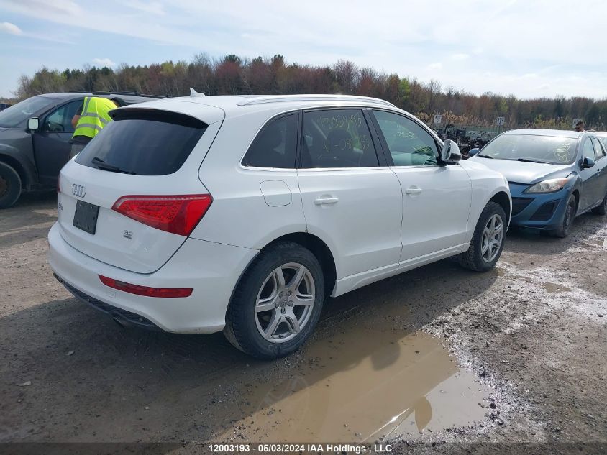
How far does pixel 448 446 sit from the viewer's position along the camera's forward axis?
258cm

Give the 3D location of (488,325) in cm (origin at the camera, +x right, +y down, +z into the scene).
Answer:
(161, 86, 408)

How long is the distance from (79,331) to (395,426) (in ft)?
7.99

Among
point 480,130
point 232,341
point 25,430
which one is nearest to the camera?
point 25,430

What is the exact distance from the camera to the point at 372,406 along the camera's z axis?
9.53ft

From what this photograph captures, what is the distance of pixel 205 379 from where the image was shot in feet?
10.1

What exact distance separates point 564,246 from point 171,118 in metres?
6.14

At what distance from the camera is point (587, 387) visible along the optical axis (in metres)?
3.19

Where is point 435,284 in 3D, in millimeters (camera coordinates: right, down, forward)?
(1412, 608, 5011)

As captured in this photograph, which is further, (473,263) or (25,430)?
(473,263)

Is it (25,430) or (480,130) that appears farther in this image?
(480,130)

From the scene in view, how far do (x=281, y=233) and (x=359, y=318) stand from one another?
1.44m

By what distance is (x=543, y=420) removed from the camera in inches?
111

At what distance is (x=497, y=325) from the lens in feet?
13.4

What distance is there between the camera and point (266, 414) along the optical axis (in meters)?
2.76

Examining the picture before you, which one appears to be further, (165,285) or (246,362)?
(246,362)

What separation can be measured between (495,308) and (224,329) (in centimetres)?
272

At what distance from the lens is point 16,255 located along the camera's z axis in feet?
17.2

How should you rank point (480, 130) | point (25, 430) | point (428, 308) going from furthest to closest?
point (480, 130)
point (428, 308)
point (25, 430)

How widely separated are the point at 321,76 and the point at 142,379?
255 ft

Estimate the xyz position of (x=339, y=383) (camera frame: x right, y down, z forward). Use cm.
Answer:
(24, 104, 312)

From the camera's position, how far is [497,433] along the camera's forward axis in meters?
2.71

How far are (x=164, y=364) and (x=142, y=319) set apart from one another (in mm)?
611
